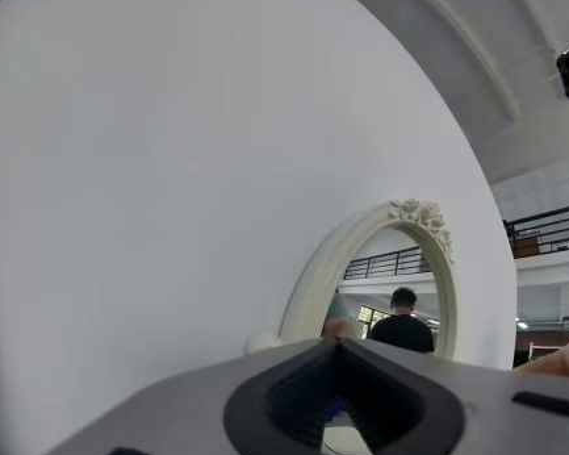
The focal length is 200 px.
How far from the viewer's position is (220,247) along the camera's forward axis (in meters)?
0.31

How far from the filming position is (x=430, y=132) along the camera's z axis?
696mm

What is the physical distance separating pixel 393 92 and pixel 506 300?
145.7cm

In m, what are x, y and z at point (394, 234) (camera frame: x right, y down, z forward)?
(0.261, 0.015, 0.423)

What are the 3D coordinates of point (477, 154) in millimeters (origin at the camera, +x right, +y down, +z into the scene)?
(4074, -1740, 2916)

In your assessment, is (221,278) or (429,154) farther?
(429,154)

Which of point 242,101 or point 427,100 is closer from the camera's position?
point 242,101

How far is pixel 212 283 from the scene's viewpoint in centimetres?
29.2

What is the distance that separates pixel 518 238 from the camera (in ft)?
6.74

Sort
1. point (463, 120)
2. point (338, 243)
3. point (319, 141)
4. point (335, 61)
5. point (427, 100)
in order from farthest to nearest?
point (463, 120), point (427, 100), point (335, 61), point (319, 141), point (338, 243)

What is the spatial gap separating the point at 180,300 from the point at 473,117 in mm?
5238

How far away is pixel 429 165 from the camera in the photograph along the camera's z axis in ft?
1.99

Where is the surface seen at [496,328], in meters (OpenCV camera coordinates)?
(1.080, 0.538, 0.587)

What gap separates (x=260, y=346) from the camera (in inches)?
10.64

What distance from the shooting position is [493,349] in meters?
0.54

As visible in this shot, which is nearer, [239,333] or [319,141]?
[239,333]

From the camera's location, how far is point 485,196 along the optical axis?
88.1cm

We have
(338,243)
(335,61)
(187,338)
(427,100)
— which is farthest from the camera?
(427,100)

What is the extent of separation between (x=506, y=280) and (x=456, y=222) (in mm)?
922

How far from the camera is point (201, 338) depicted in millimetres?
265

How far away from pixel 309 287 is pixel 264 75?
47.4 cm

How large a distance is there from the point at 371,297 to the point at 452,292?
0.30 meters

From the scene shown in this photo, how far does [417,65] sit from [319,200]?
1.48 m
